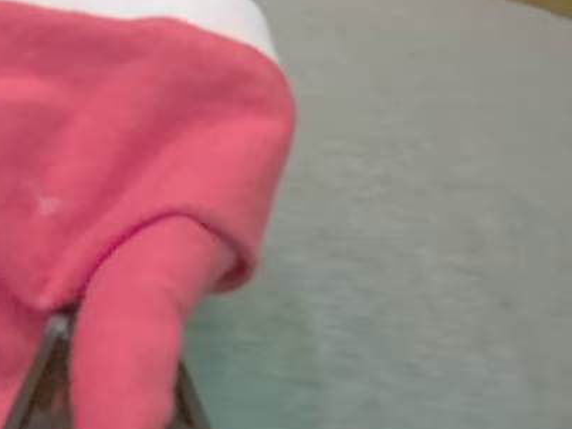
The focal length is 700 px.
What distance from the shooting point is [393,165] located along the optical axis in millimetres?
214

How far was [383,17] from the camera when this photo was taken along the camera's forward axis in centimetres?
27.9

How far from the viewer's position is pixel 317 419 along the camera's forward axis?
0.484ft

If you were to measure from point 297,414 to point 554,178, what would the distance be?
136mm

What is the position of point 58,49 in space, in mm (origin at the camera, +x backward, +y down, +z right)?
(-112, -27, -37)

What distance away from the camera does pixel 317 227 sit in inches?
7.21

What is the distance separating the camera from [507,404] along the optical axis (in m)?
0.174

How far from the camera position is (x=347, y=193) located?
197 mm

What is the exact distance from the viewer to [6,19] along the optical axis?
11.3cm

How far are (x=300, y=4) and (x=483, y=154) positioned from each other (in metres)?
0.080

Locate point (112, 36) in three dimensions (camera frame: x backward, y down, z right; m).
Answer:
(-0.114, -0.029, -0.028)

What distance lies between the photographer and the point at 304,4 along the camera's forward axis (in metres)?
0.260

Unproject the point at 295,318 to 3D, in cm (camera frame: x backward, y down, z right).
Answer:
(-16.2, 2.3, 0.2)

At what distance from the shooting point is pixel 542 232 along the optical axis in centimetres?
22.3
